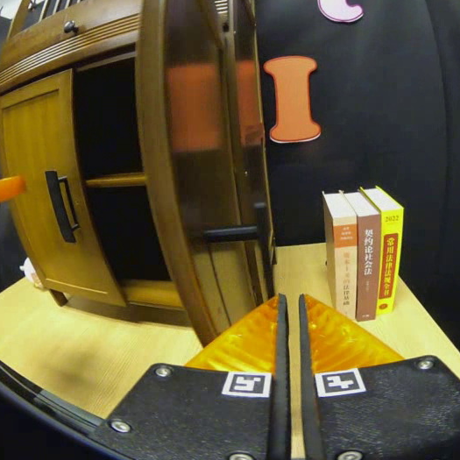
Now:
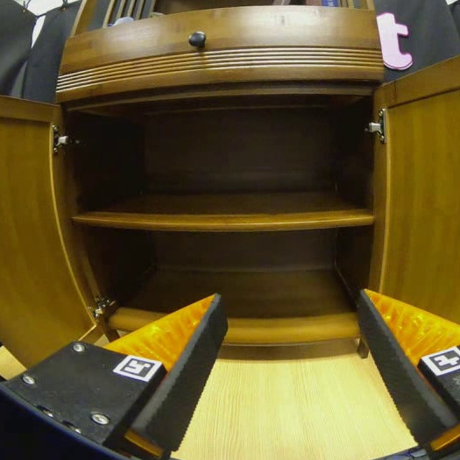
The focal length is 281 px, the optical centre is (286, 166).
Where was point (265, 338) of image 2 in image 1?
[167, 297]
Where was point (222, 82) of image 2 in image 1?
[86, 57]
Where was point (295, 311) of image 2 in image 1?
hidden
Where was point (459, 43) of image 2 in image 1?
out of view
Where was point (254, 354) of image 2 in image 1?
[169, 314]
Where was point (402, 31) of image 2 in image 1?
out of view
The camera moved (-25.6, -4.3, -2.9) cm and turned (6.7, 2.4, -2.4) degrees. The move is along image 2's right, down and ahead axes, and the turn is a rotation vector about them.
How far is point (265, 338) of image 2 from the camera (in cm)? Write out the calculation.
Same point in image 1: (167, 297)
Lens distortion: too large to triangulate
Depth by eye ≈ 49.7 cm
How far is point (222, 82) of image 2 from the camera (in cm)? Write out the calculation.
Same point in image 1: (86, 57)
Lens distortion: too large to triangulate
Depth by eye ≈ 39.6 cm
